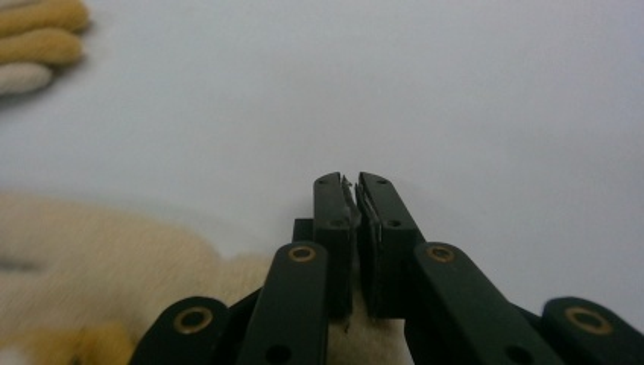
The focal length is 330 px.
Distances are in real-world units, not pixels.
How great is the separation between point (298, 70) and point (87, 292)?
0.387ft

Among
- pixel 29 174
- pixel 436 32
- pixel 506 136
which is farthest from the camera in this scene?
pixel 436 32

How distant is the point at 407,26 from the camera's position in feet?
0.57

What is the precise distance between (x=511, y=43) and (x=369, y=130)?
100 mm

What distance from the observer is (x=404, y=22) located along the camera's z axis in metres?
0.17

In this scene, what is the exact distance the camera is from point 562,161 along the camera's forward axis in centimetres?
14.3

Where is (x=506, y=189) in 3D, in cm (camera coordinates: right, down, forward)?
(7.6, 0.3, 13.5)

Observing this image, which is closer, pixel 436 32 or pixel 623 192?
pixel 623 192

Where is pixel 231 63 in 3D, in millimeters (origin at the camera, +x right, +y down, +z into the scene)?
(-42, -55, 154)

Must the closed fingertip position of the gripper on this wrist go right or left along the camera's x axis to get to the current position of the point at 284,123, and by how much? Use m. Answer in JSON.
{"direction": "left", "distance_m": 0.025}

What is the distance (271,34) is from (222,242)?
4.44 inches

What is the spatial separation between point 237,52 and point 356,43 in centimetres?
5.8

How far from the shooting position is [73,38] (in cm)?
14.3

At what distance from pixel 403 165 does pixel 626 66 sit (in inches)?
5.62

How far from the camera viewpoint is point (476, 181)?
136 mm

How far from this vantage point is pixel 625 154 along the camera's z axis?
14.6cm

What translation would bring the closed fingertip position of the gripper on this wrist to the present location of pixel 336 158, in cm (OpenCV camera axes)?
(-0.3, -1.6, 2.4)

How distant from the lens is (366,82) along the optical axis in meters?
0.15

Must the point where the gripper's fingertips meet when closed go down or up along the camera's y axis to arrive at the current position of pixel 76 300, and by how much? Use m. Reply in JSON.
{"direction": "down", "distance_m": 0.023}

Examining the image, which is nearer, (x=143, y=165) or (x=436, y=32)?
(x=143, y=165)

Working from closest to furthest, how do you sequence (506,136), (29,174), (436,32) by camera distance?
(29,174) < (506,136) < (436,32)

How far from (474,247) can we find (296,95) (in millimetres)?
97

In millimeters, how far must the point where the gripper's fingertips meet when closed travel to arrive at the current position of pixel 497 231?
62

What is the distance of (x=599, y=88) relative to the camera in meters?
0.16

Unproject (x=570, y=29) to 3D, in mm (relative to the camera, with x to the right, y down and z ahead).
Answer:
(139, -85, 184)

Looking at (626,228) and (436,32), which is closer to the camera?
(626,228)

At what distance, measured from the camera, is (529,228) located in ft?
0.42
